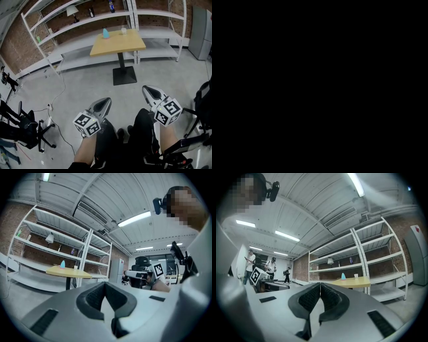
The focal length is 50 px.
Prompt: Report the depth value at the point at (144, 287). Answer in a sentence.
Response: In this image, the depth of the point at (144, 287) is roughly 0.17 meters.

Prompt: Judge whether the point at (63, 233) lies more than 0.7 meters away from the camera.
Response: Yes.

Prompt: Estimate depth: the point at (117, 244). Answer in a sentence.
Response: The point at (117, 244) is at a depth of 3.08 meters.

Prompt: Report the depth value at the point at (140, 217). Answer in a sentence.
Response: The depth at the point at (140, 217) is 1.12 meters.

